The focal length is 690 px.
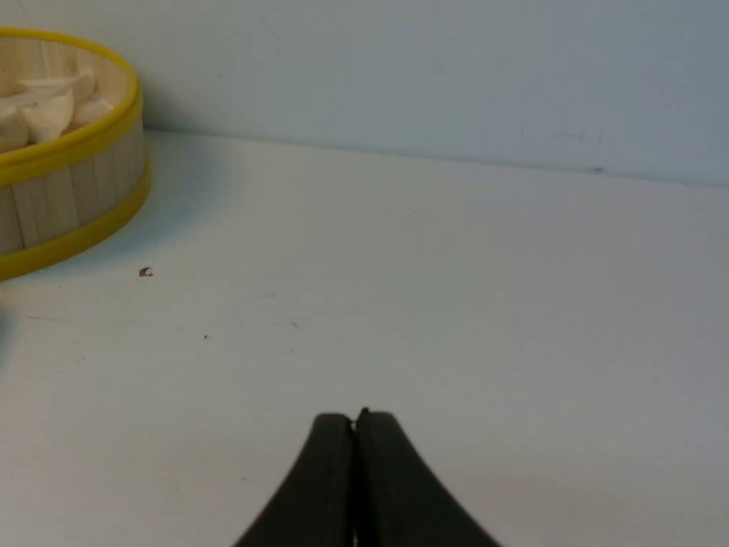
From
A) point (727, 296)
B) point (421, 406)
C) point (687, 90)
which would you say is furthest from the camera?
point (687, 90)

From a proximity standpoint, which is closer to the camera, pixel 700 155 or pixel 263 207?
pixel 263 207

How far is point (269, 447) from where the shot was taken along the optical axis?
0.305 meters

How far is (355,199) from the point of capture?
19.70 inches

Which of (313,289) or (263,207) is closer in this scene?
(313,289)

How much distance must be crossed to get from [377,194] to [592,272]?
16.0 cm

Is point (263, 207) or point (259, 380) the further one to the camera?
point (263, 207)

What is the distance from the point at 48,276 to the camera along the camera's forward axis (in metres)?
0.395

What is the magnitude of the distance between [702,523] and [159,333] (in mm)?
269

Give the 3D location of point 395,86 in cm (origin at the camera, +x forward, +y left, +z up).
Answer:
(54.0, -2.4, 14.5)

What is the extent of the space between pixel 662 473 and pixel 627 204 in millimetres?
264

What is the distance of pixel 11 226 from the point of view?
377 millimetres

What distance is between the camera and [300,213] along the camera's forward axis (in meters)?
0.479

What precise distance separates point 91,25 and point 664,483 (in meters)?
0.495

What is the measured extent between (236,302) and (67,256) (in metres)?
0.112

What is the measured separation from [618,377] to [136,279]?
0.273 metres

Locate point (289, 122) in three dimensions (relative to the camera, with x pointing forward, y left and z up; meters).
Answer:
(0.564, 0.061, 0.123)

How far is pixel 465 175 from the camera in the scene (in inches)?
21.49

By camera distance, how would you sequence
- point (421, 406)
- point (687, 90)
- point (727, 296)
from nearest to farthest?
point (421, 406)
point (727, 296)
point (687, 90)

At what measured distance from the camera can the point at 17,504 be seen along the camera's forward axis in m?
0.269

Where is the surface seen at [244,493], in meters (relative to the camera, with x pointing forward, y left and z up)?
(0.284, 0.050, -0.092)

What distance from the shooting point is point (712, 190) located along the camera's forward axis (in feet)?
1.842

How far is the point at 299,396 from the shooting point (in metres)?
0.333
